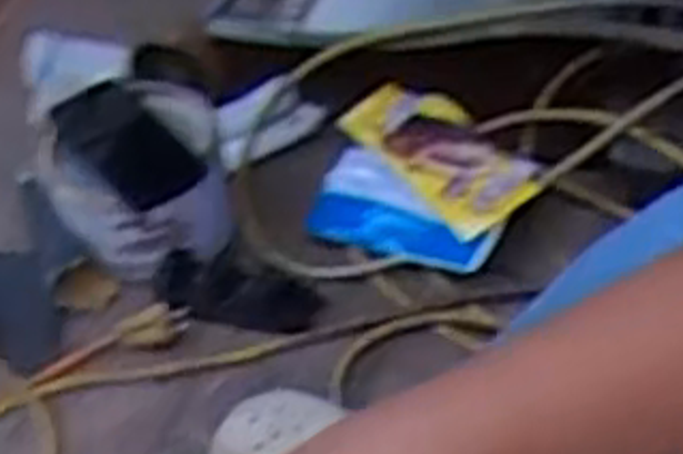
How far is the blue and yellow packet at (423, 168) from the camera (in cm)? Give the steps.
Endpoints: (338, 125), (541, 188)
Real size ≈ 18.5 cm
Apparent size = √((541 − 338)² + (188 − 125)²) = 213 px
Focal length ≈ 1270 px
Depth = focal length × real size / apparent size = 1270 × 18.5 / 213 = 110.3 cm
